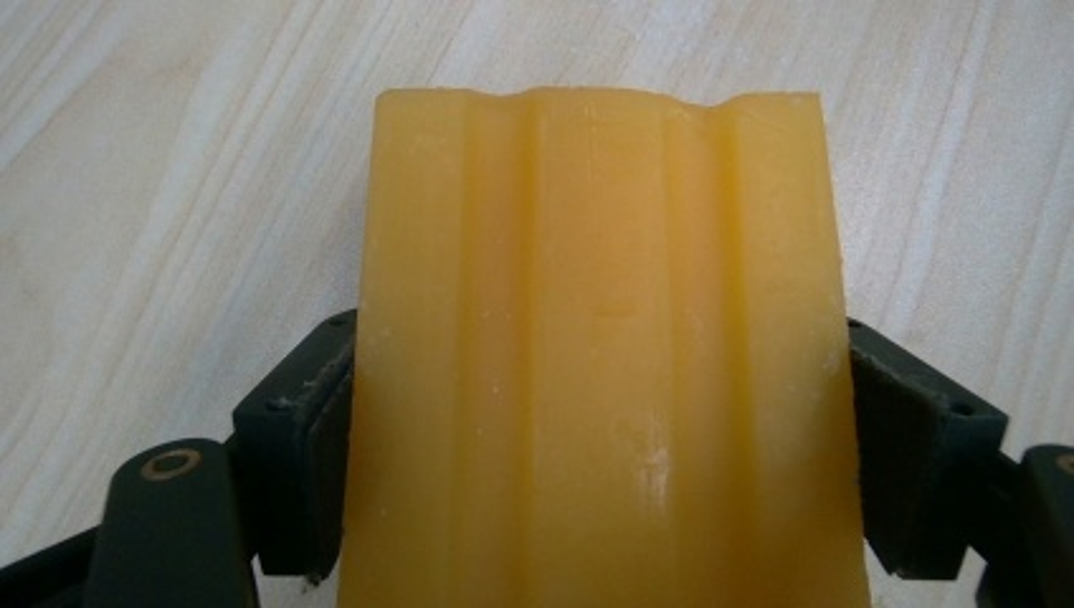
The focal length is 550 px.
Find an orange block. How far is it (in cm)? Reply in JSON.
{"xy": [604, 353], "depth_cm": 7.1}
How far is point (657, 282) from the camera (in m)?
0.073
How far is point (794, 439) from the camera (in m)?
0.070
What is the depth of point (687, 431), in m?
0.070
